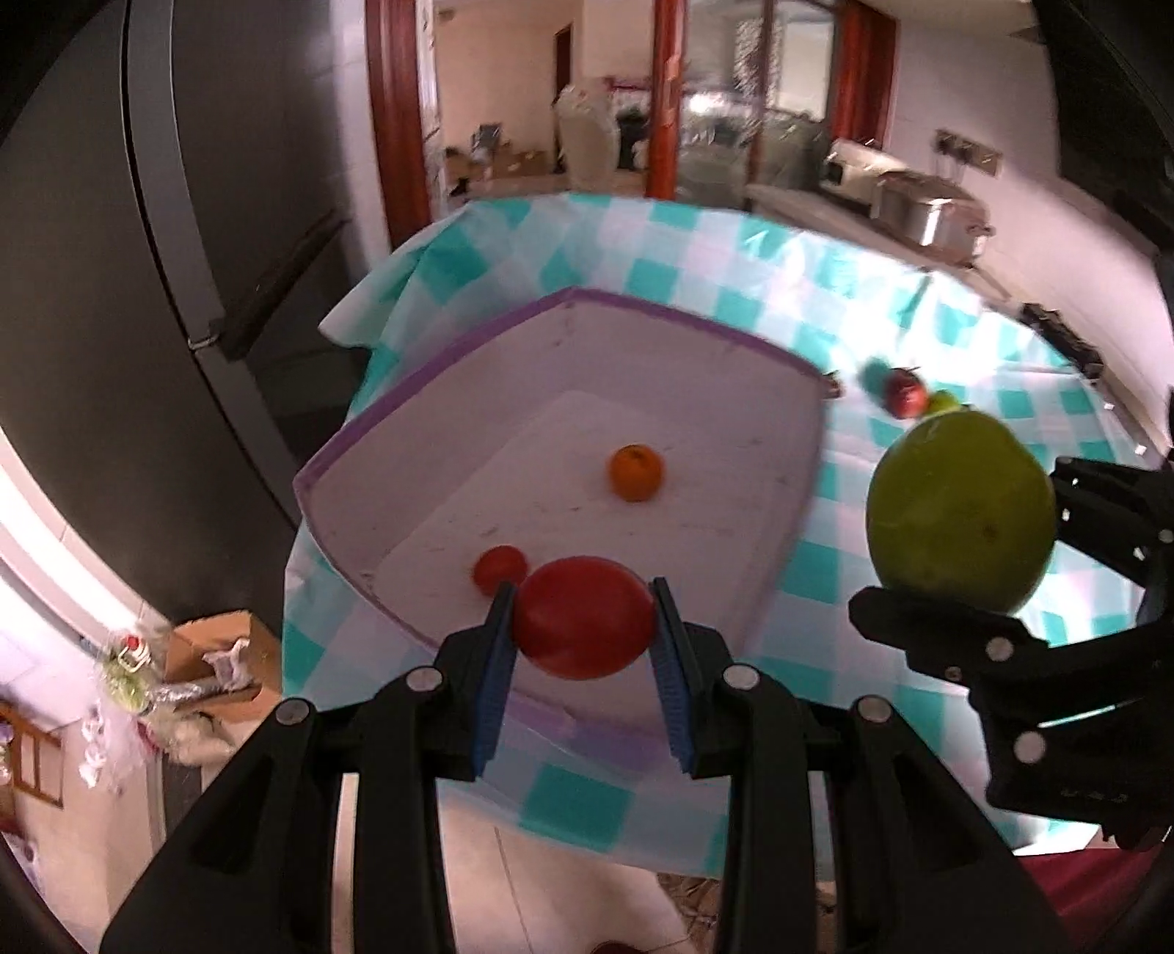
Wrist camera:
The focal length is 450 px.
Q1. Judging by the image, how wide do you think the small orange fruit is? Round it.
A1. Roughly 5 centimeters.

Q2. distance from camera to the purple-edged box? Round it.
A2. About 36 centimeters.

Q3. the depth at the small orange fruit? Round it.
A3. Maybe 35 centimeters.

